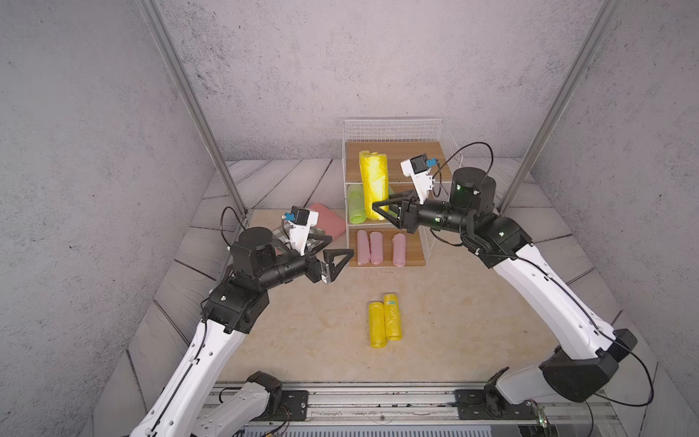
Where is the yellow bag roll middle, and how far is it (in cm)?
(377, 323), 85.6 cm
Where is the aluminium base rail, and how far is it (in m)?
(416, 406), 0.758 m
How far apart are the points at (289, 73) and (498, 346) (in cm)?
106.3
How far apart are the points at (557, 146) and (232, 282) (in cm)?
107.4
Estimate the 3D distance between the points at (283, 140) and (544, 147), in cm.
95.8
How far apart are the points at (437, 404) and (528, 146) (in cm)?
94.4
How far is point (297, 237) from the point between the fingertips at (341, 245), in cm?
11.6
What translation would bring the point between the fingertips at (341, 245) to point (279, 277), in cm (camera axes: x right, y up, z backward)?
-11.2, -5.4, 9.9
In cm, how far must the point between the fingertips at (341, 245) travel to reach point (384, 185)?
16.5
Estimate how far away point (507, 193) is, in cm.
119.6
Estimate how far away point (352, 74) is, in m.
0.856
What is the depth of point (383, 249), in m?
1.054
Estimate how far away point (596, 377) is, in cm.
38.6
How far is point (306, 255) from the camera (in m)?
0.533
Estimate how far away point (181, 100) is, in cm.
86.8
